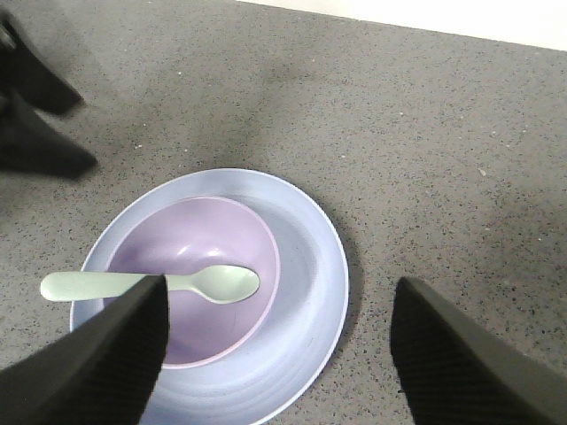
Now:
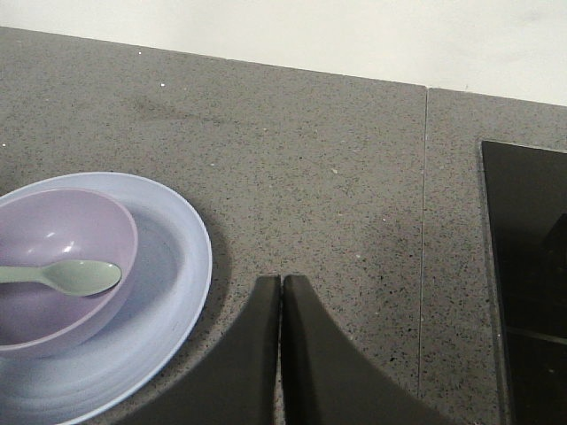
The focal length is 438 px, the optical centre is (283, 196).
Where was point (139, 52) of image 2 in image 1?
[266, 14]
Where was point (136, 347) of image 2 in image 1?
[275, 358]
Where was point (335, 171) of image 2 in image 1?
[482, 171]
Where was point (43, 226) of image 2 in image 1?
[189, 228]
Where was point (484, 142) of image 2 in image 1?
out of view
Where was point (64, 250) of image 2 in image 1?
[206, 249]
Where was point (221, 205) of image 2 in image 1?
[352, 207]
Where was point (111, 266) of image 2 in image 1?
[250, 273]
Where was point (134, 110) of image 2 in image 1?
[262, 87]
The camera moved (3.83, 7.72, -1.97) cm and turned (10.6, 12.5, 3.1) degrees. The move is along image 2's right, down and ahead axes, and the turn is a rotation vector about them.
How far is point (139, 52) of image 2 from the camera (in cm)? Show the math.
Match in image 1: (266, 14)
Lens distortion: small
With the camera's turn undone = (266, 14) rotated by (-10.6, -12.5, -3.1) degrees = (164, 103)
Shift in y = 103 − 52 = 51 px
Pixels from centre = 103 − 196 = -93 px
Depth = (focal length × move down − pixels from centre × move ahead) / shift = (438 × 7.72 − (-93) × (-1.97)) / 51 = (3381.36 − 183.21) / 51 = 3198.15 / 51 = 62.7 cm
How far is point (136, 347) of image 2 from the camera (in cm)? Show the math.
Match in image 1: (275, 358)
Lens distortion: small
With the camera's turn undone = (275, 358) rotated by (-10.6, -12.5, -3.1) degrees = (184, 468)
Shift in y = 468 − 347 = 121 px
Pixels from centre = 468 − 196 = 272 px
Depth = (focal length × move down − pixels from centre × move ahead) / shift = (438 × 7.72 − 272 × (-1.97)) / 121 = (3381.36 − (-535.84)) / 121 = 3917.2 / 121 = 32.4 cm
